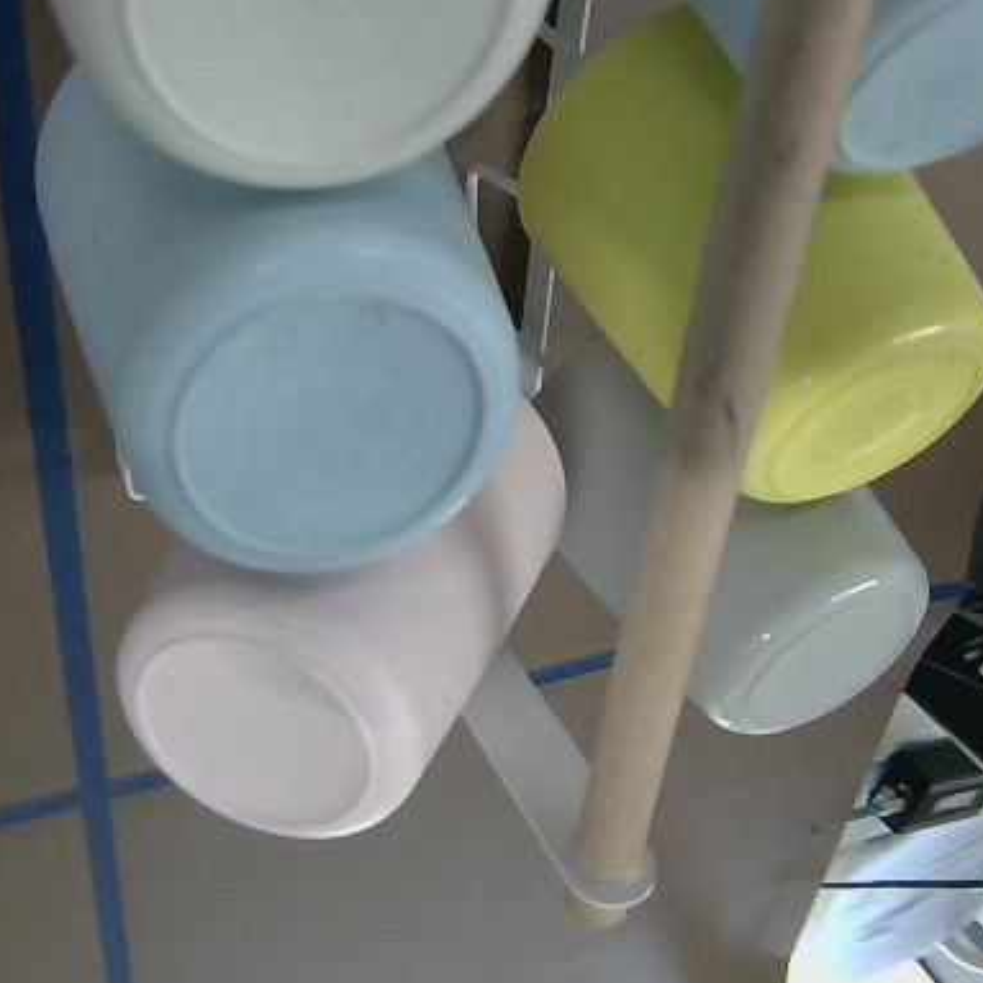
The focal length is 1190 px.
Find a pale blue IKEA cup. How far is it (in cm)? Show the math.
Location: (301, 352)
Endpoints: (91, 364), (471, 224)
Size in pixels = sqrt((471 - 91)^2 + (364 - 224)^2) = 405 px
Physical size ≈ 5.7 cm
Distance = focal length * physical size / size in pixels = 1190 * 5.7 / 405 = 16.7 cm
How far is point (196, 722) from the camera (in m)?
0.204
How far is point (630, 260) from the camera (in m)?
0.228
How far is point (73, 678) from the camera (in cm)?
38.4
